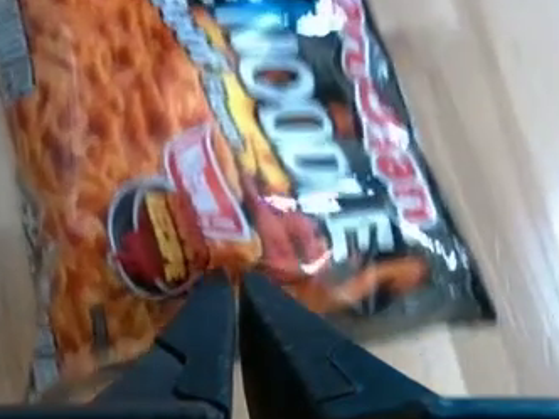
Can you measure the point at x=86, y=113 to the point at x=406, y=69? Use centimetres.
11.9
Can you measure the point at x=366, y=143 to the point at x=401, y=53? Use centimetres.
7.7
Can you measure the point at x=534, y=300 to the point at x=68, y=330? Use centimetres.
15.0
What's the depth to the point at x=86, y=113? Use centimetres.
10.8
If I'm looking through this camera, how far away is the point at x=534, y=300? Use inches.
7.5
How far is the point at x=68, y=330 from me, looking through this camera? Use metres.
0.101
